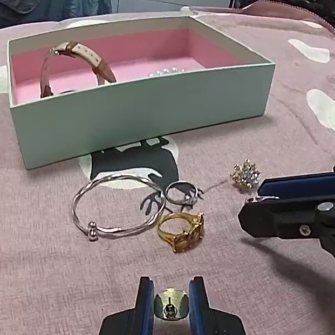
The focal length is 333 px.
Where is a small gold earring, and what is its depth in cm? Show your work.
Location: (174, 303)
Edges: (171, 287), (171, 321)
Size in pixels = 321 - 287 = 34 px
True size ≈ 1.3 cm
Depth = focal length × true size / size in pixels = 333 × 1.3 / 34 = 12.7 cm
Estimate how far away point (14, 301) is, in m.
0.130
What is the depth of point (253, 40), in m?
0.416
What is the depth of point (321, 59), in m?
0.390
